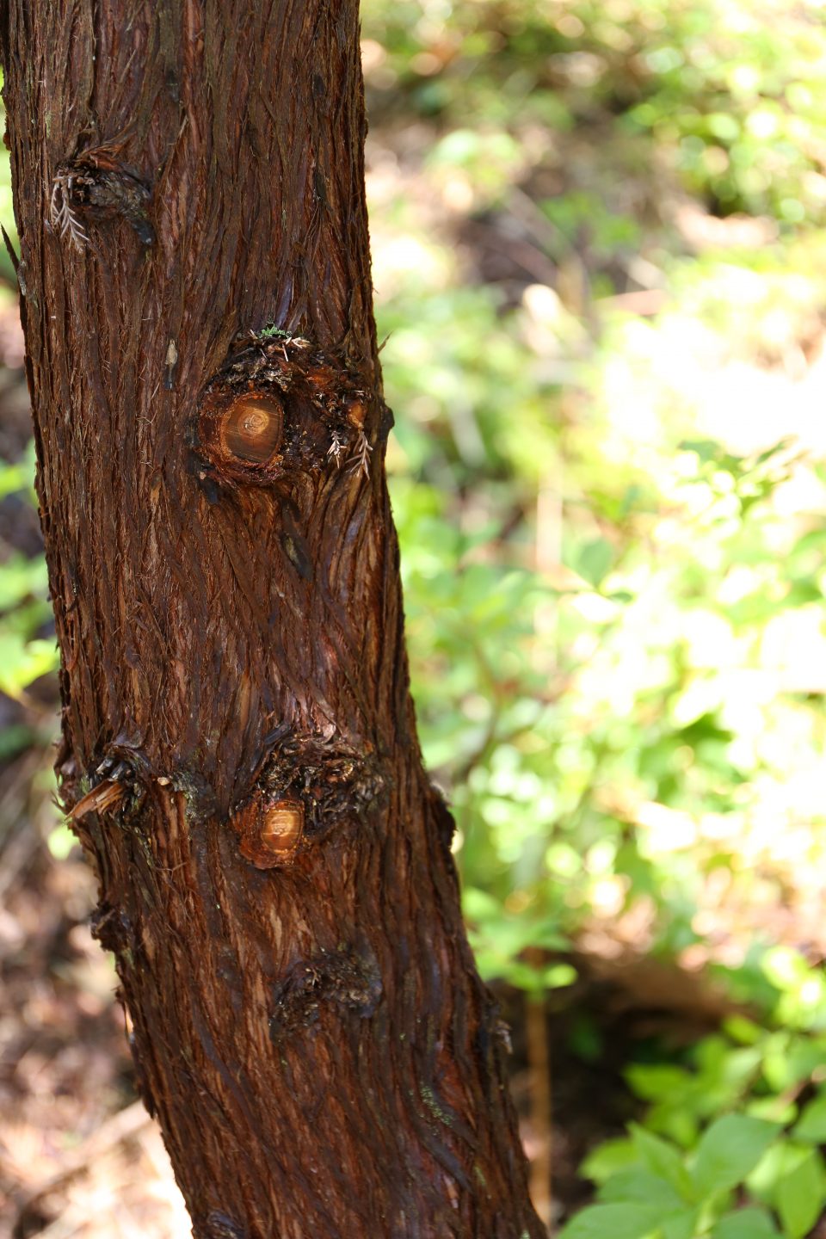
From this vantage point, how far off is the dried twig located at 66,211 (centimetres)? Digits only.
49.1
